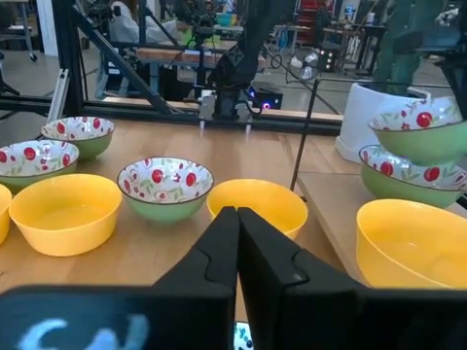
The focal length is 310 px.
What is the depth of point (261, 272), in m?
0.074
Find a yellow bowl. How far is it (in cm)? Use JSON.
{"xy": [64, 209], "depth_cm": 41.4}
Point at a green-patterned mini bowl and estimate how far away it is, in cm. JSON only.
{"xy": [408, 176], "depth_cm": 40.5}
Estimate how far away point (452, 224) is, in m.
0.309
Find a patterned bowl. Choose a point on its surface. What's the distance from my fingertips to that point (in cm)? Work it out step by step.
Where the fingertips would meet: at (234, 226), depth ≈ 10.9 cm
Patterned bowl: at (165, 184), depth ≈ 44.8 cm
Ahead = object depth − fingertip depth = 44.8 − 10.9 = 33.9 cm
Right of the fingertips ≈ -6.5 cm
Down from the fingertips ≈ -0.3 cm
Distance = √(ahead² + right² + down²) = √(33.9² + (-6.5)² + (-0.3)²) = 34.5 cm
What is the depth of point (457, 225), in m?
0.306
